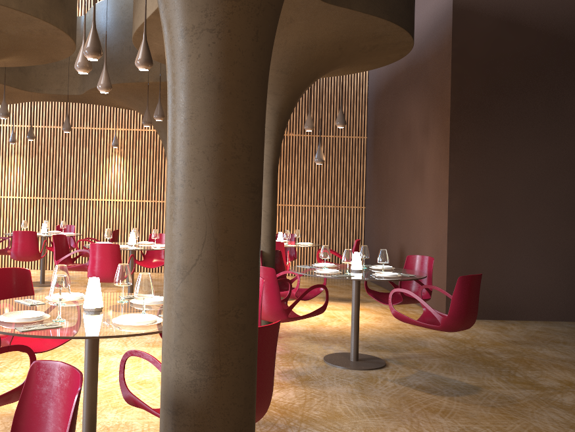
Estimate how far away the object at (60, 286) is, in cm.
440.4
